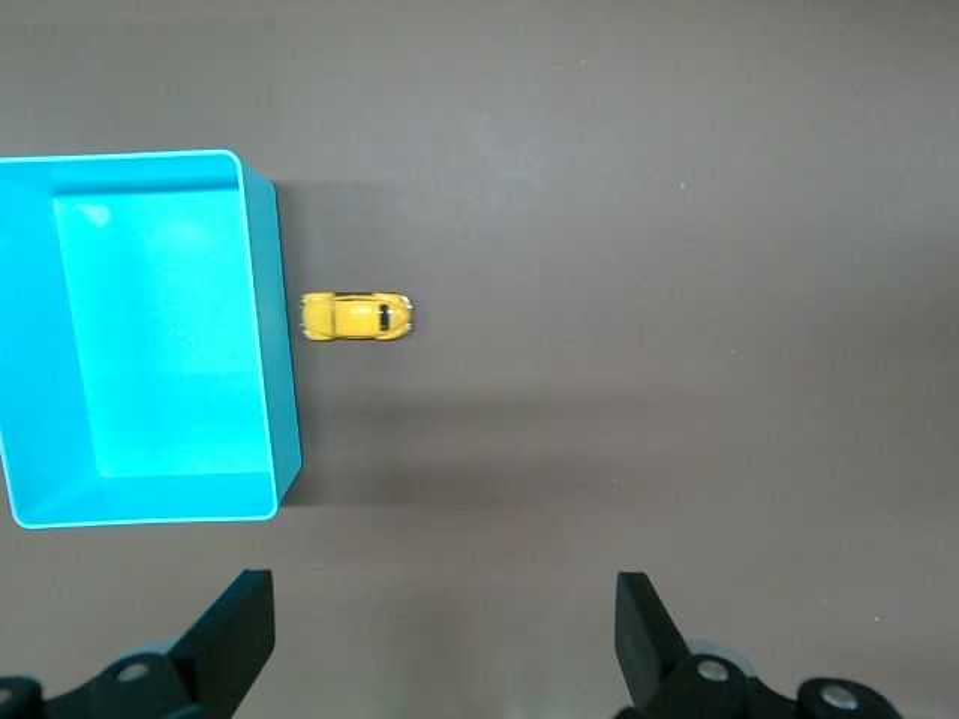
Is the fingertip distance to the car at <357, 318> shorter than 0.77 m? yes
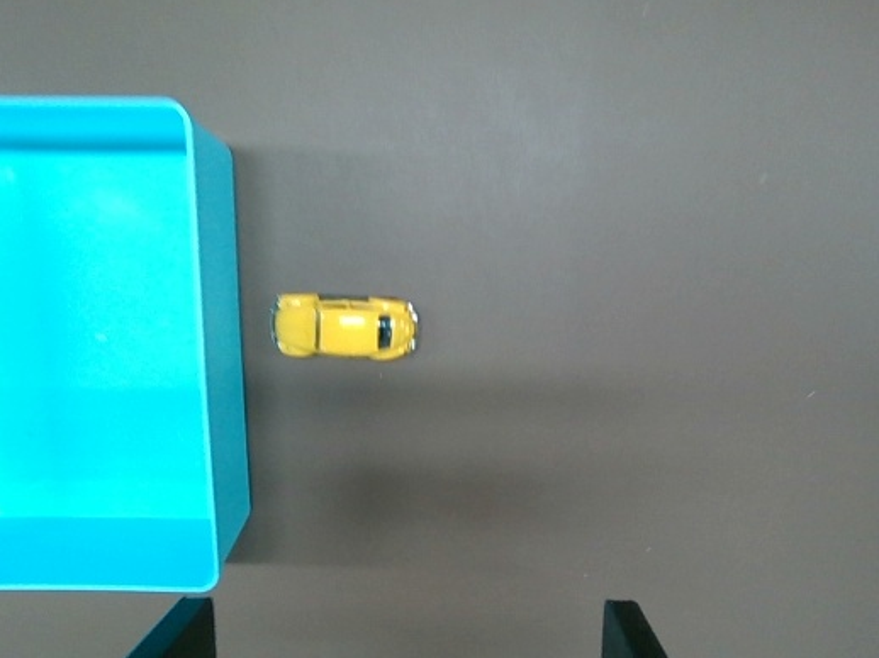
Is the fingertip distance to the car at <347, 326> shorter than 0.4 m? yes
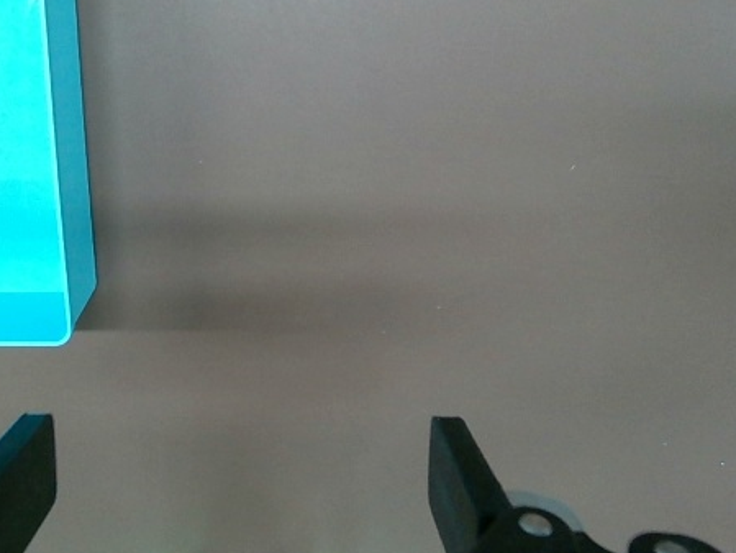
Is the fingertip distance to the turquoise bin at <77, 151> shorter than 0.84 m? yes
